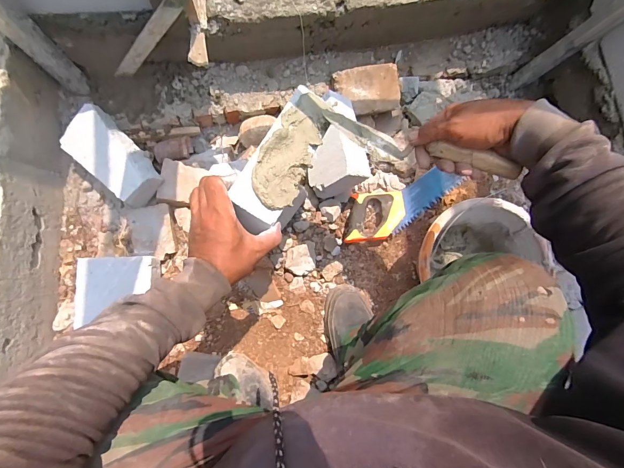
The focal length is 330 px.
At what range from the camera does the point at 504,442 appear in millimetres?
251

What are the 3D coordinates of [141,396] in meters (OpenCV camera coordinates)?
(-0.195, 0.185, 0.368)

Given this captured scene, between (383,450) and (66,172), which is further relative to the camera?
(66,172)

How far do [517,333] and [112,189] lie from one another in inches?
28.56

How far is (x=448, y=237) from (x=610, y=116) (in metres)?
0.43

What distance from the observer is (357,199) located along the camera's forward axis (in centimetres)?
79.5

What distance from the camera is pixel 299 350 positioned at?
2.477 feet

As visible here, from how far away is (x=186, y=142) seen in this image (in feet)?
2.65

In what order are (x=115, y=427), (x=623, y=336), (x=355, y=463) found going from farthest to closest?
(x=115, y=427) > (x=623, y=336) > (x=355, y=463)

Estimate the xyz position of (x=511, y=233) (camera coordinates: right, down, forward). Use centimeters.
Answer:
(40.5, -0.1, 69.6)

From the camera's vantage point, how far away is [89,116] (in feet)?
2.19

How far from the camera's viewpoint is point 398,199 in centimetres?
79.0

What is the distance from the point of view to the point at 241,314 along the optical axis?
2.479 feet

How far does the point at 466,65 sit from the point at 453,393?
2.767ft

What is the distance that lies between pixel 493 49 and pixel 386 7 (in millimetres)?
361

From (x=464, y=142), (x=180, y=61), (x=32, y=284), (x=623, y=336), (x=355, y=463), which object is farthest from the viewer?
(x=180, y=61)

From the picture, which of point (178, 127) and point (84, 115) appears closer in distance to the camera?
point (84, 115)

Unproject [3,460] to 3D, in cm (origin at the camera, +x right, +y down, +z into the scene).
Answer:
(-22.4, 16.4, 23.0)

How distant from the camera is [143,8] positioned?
607 millimetres

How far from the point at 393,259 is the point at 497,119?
1.520 ft

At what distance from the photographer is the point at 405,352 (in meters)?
0.37

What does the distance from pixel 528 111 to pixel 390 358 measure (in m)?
0.31
